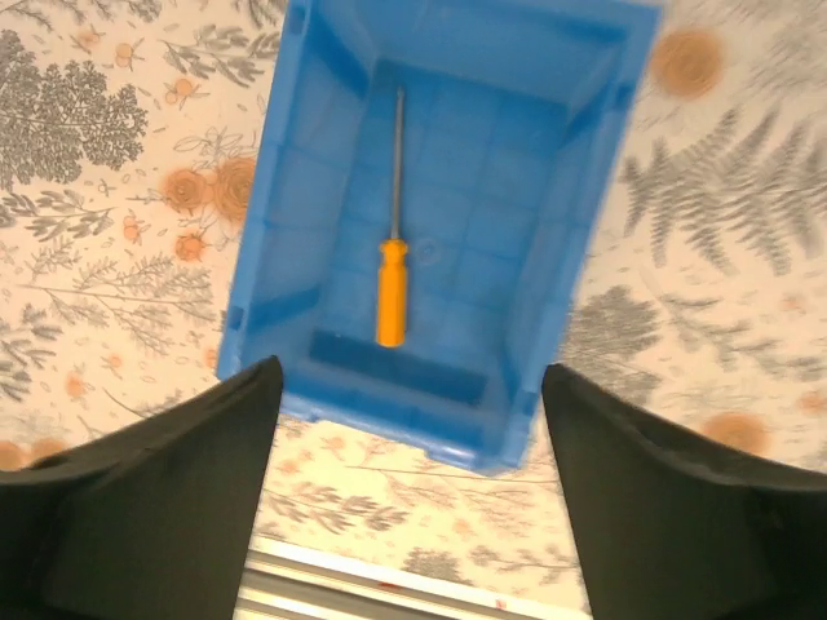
Compared with the fingertips, the blue bin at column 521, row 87 sits off to the side by 63 mm to the right.
The TCP must translate sideways to align with the screwdriver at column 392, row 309, by 14 mm to the left.
The screwdriver sits 323 mm from the camera.
The blue bin sits 300 mm from the camera.
